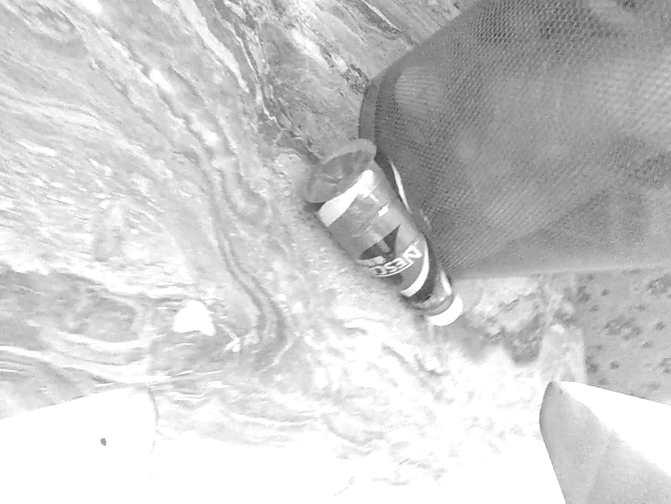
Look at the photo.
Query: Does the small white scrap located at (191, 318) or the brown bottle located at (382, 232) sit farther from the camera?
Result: brown bottle
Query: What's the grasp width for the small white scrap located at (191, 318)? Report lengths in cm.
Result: 1.9
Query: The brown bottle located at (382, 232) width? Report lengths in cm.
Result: 5.2
